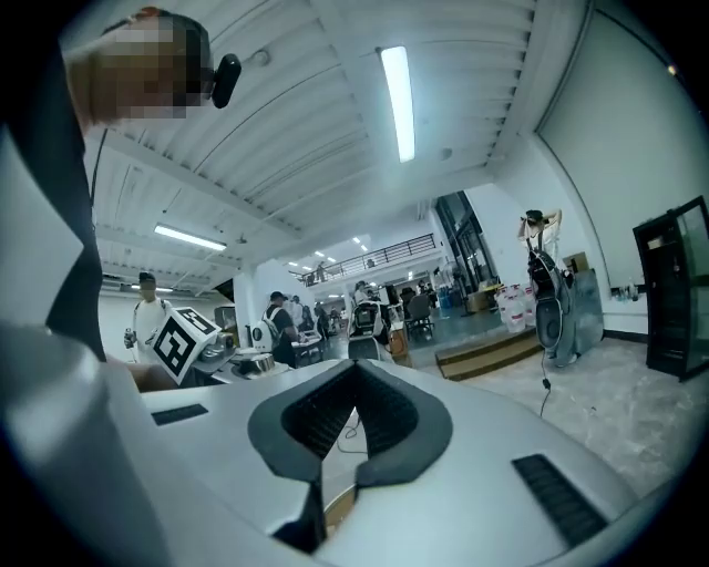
depth of pixel (406, 168): 7.1 ft
spatial distance pixel (505, 274) to pixel (504, 306): 4.1 ft
pixel (239, 171) z-depth: 4.9 ft
camera range to pixel (504, 306): 6.9 ft
pixel (305, 240) z distance from camera: 10.7 ft
further back: pixel (309, 223) or pixel (433, 131): Pixel (309, 223)
pixel (239, 171) distance from pixel (305, 240): 6.1 ft
